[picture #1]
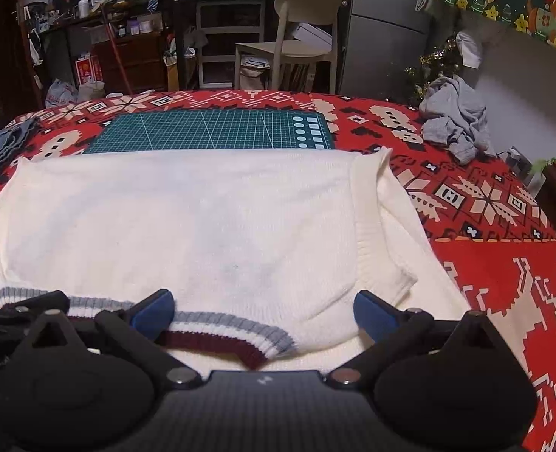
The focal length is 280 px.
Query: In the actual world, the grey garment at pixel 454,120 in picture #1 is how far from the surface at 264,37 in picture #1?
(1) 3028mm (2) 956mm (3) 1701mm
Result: (3)
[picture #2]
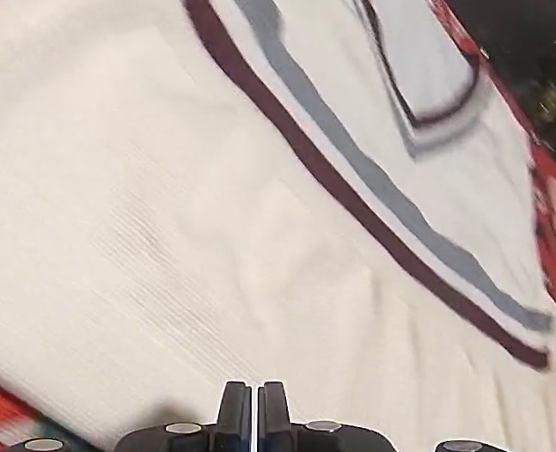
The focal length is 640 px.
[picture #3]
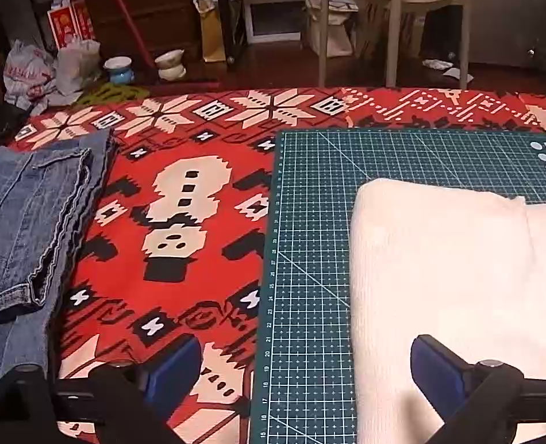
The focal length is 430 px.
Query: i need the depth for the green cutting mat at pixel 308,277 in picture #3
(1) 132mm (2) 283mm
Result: (2)
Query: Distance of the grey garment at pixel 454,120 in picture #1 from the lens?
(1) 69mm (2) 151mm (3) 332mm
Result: (3)
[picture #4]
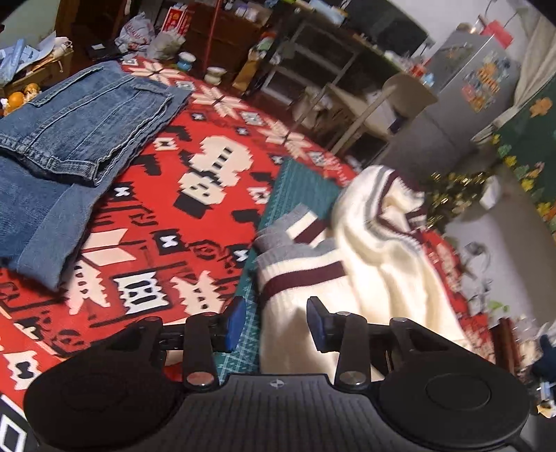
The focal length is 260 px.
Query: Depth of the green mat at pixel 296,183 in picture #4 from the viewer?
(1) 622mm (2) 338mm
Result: (2)
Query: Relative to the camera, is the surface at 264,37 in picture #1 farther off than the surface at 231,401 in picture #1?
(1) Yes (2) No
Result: (1)
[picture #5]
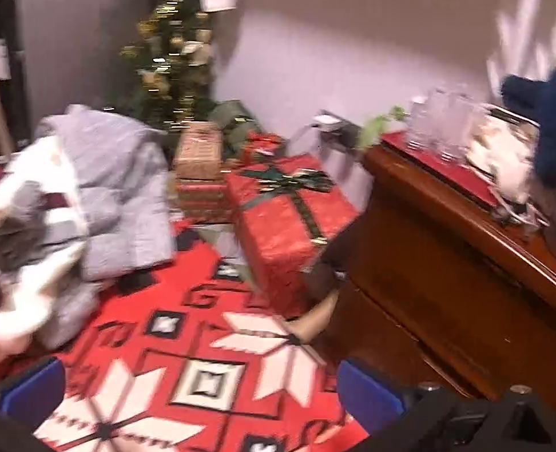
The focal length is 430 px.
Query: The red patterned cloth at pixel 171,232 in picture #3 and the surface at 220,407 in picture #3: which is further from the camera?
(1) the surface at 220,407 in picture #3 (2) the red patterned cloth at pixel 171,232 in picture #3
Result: (2)
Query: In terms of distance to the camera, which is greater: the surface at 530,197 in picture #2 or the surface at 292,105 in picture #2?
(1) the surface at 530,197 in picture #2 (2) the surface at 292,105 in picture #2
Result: (1)
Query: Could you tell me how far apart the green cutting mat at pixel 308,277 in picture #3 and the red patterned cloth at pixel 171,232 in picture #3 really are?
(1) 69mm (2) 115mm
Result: (2)
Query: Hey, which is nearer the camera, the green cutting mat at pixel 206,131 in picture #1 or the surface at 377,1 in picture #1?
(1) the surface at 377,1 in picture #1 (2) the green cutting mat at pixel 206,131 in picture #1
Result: (2)
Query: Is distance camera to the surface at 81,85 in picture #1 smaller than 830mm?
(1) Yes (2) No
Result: (2)
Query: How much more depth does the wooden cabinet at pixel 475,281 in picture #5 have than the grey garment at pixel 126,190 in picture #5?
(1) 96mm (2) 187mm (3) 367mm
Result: (2)
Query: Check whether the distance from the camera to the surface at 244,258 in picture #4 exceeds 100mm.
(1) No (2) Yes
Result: (2)
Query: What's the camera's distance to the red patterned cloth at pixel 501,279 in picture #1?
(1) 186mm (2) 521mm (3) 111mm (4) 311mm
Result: (1)
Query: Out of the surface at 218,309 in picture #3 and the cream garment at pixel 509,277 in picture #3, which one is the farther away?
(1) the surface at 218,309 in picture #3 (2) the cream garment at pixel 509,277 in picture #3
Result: (1)
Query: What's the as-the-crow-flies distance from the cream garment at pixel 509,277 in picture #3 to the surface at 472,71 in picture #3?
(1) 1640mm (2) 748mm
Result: (1)
